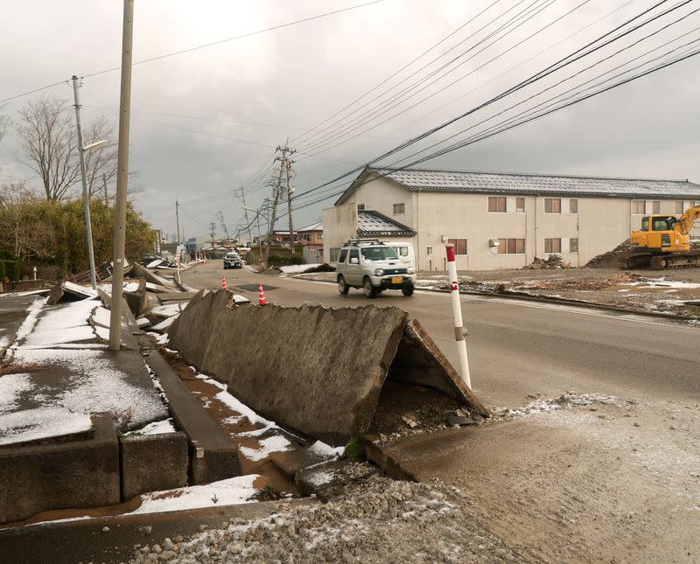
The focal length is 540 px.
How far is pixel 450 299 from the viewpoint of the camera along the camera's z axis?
1655cm

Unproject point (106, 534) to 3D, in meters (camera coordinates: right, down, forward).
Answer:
(-1.34, 1.39, 2.97)

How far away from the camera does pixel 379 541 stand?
2711 millimetres

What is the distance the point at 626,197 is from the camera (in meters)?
45.0

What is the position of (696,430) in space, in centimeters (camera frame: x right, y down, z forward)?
(274, 118, 430)

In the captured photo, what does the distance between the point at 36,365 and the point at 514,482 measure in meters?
5.18

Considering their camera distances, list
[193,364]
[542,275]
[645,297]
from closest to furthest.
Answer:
[193,364] < [645,297] < [542,275]

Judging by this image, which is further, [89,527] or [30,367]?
[30,367]

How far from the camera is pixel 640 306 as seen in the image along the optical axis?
12.8 m

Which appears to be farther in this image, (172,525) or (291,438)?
(291,438)

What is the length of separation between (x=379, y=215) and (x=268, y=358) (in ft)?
120

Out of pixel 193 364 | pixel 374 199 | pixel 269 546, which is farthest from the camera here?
pixel 374 199

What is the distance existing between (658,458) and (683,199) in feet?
171

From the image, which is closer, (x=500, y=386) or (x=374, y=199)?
(x=500, y=386)

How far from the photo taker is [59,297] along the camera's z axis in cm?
1357

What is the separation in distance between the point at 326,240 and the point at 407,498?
40.9 meters

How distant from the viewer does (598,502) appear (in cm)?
310

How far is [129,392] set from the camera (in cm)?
515

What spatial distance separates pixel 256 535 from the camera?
2.86m

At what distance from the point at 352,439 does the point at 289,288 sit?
20236 millimetres

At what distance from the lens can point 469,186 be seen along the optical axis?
131ft

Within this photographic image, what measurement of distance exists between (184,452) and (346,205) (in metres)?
35.8

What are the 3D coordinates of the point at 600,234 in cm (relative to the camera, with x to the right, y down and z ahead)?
(2066, -389, 4475)
